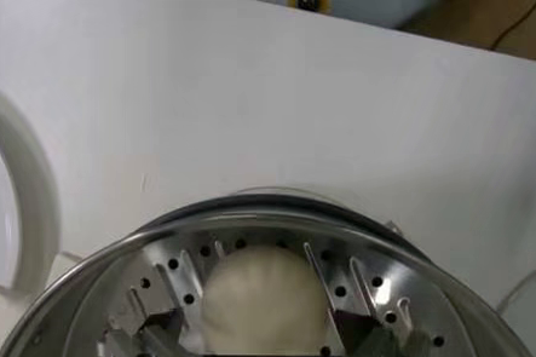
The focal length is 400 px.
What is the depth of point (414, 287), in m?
0.24
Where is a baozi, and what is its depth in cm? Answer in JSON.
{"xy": [259, 300], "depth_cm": 21.1}
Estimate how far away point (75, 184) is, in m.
0.40
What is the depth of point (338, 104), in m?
0.37
